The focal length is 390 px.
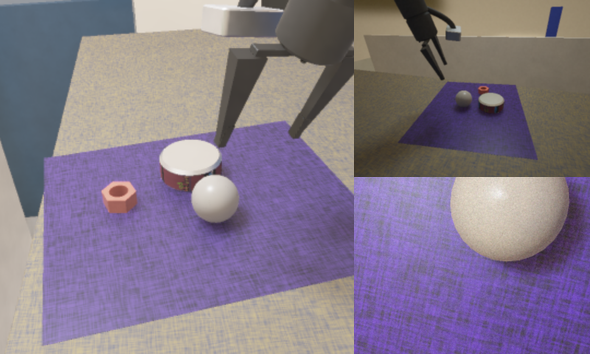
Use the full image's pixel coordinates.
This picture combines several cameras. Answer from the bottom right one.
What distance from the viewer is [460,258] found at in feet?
0.75

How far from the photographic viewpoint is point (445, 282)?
0.23 metres

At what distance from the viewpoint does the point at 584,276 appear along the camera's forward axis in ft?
0.72

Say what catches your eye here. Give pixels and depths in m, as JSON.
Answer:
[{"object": "ball", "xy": [509, 200], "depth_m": 0.167}]

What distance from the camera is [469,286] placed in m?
0.23

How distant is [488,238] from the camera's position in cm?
17.7
